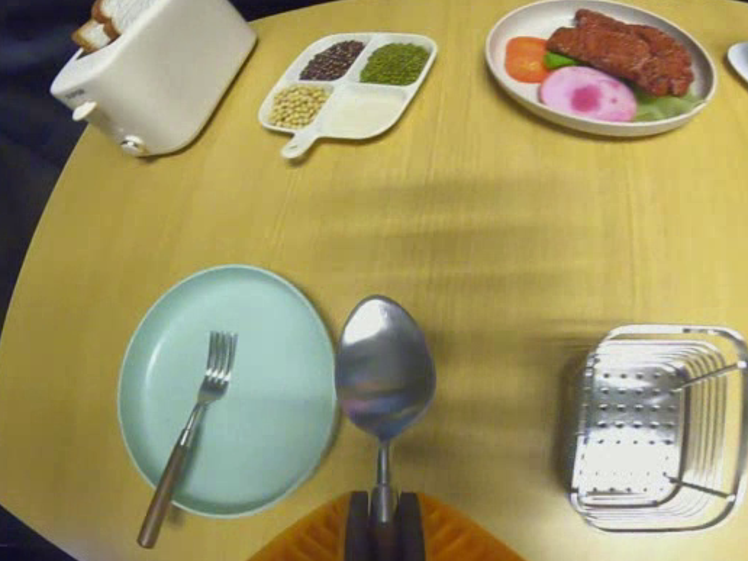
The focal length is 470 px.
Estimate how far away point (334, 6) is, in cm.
51.4
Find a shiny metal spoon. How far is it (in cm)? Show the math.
Location: (386, 371)
Edge pixels: (348, 418), (431, 397)
Apparent size = sqrt((431 - 348)^2 + (418 - 397)^2) = 86 px
True size ≈ 3.0 cm
Depth = focal length * true size / apparent size = 470 * 3.0 / 86 = 16.4 cm
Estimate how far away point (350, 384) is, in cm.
16.0
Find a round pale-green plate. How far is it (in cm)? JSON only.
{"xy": [263, 426], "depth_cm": 32.9}
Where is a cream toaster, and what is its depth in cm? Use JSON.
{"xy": [161, 71], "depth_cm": 38.2}
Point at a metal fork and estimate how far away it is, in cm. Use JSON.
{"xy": [180, 454], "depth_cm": 31.8}
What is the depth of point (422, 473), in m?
0.290
